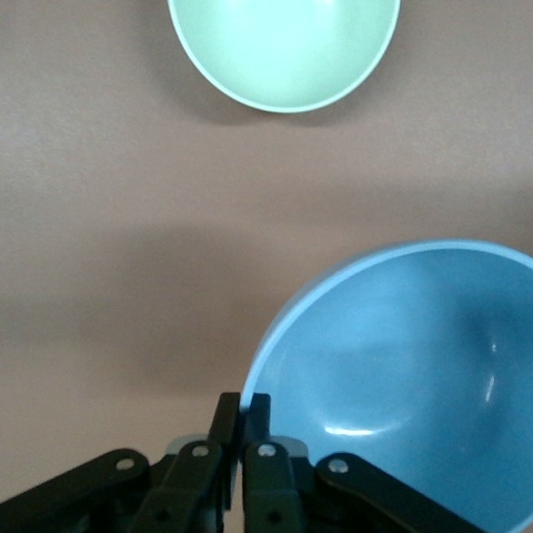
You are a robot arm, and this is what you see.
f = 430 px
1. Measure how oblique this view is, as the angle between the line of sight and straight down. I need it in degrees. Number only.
13
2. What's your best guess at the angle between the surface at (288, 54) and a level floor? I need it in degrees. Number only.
9
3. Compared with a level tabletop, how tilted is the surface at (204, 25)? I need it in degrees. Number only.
58
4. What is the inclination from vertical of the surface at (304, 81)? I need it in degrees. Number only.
44
